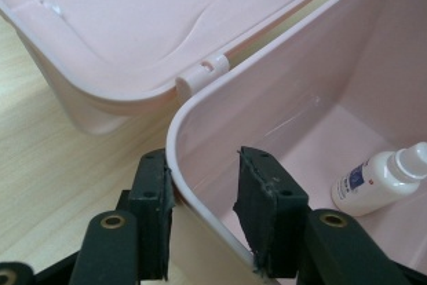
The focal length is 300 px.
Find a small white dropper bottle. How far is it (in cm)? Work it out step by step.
Location: (389, 176)
Endpoints: (381, 151), (404, 197)
Span in pixels = sqrt((404 - 381)^2 + (197 - 151)^2) = 51 px
Actual span: about 3.0 cm
Distance = focal length * actual span / span in pixels = 300 * 3.0 / 51 = 17.6 cm
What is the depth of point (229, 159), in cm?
22.1
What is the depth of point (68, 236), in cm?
19.9
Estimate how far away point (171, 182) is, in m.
0.091
